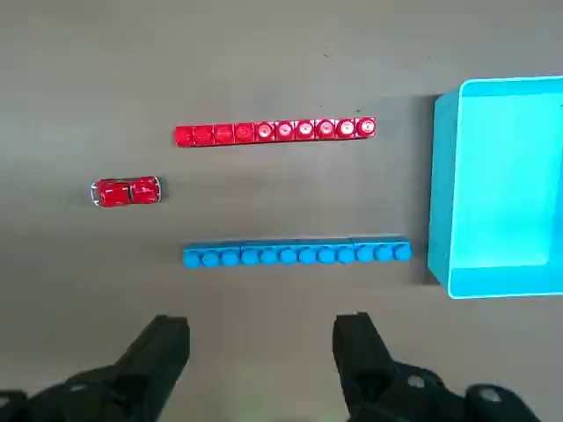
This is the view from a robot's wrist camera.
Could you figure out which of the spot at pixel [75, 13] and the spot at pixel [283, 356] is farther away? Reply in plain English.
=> The spot at pixel [283, 356], it's more distant.
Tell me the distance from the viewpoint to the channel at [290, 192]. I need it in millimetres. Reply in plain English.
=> Roughly 584 mm.
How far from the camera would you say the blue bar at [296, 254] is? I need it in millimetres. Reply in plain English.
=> I'd say 567 mm.
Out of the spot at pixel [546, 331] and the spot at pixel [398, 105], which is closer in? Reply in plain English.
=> The spot at pixel [398, 105] is in front.
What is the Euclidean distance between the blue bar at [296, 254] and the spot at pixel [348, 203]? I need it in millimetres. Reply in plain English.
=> 127 mm or so.
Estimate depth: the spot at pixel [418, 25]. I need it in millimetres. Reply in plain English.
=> Roughly 533 mm from the viewpoint.
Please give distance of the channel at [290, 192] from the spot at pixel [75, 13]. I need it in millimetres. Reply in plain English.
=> Straight line: 438 mm.
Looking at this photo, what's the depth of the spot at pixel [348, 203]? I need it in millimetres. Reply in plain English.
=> Estimated at 589 mm.
